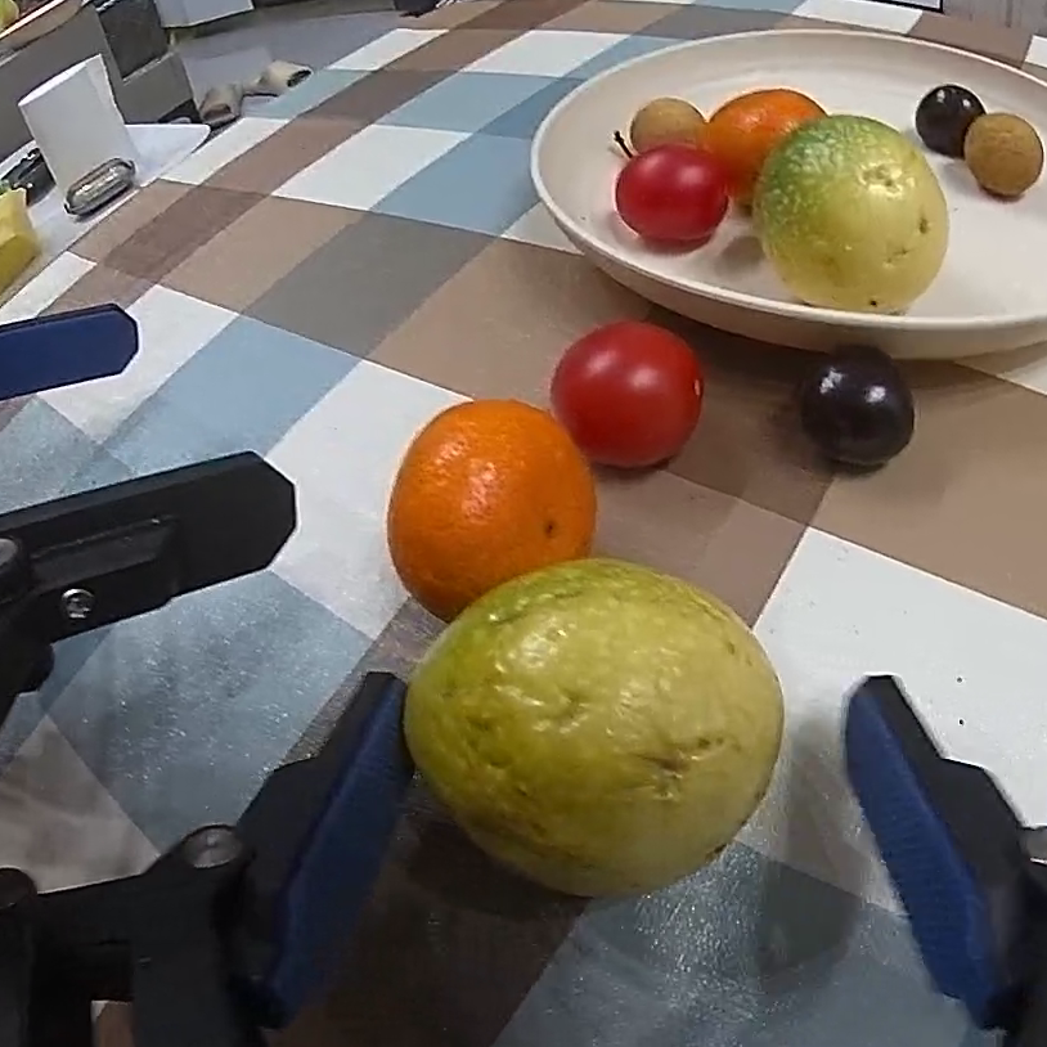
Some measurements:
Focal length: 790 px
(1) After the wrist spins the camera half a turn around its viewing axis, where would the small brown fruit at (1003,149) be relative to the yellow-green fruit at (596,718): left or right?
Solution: left
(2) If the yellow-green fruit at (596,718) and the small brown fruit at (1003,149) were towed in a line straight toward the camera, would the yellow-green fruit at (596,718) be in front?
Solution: yes
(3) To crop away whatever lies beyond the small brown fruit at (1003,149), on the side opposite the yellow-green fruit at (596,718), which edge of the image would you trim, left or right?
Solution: right
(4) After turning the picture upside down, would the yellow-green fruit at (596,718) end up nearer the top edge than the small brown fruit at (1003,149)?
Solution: yes
